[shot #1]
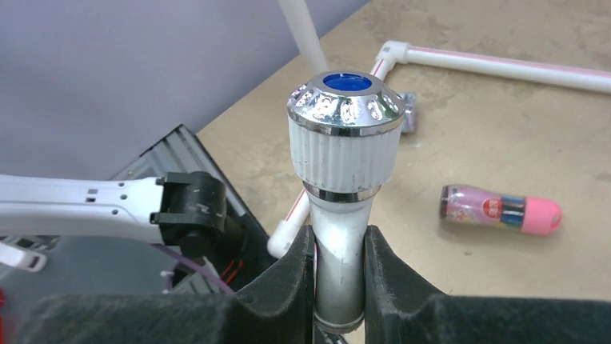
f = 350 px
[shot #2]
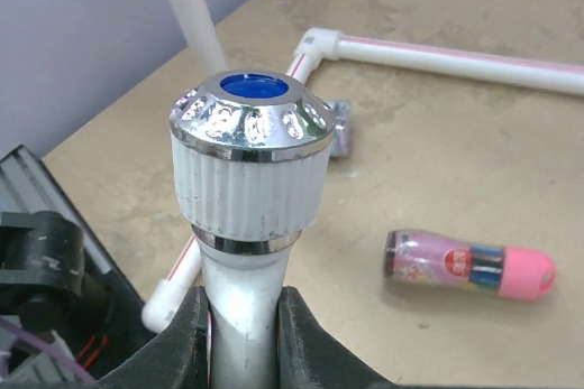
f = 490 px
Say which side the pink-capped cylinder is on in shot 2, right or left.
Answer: right
